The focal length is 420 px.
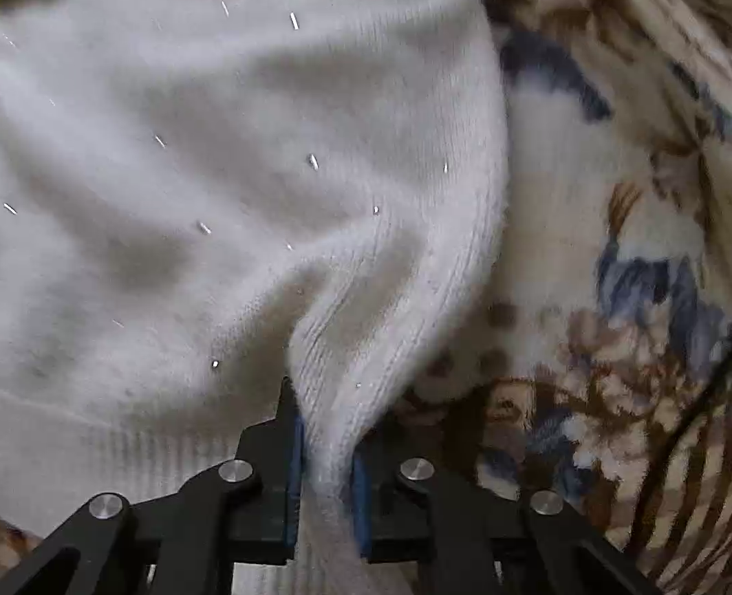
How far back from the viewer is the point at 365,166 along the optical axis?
0.128 metres

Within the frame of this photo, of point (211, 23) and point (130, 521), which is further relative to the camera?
point (211, 23)

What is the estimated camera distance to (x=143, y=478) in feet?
0.356

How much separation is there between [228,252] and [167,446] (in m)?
0.063

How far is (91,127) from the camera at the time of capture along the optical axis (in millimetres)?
122

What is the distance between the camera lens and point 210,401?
112mm

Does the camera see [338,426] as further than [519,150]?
No

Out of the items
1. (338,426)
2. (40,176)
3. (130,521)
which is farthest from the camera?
(40,176)

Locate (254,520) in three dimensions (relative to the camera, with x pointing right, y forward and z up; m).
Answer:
(-0.019, 0.066, -0.040)

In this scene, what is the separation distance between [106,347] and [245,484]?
7.6 cm

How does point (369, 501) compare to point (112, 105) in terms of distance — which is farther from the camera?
point (112, 105)

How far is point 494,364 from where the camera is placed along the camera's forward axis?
0.133 m

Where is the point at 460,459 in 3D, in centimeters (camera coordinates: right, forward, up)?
(3.1, 12.6, -5.2)

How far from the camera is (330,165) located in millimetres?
127

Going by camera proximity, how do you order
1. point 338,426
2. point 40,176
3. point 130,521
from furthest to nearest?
point 40,176 → point 338,426 → point 130,521

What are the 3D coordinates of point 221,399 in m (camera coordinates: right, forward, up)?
(-0.041, 0.113, -0.030)

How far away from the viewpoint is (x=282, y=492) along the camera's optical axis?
0.072 meters

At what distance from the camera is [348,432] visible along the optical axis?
0.091 m

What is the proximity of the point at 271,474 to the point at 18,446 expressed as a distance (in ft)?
0.358

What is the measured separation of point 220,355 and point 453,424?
2.94 inches

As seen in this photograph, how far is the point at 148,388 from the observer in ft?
0.355

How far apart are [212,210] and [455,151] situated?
0.264 feet
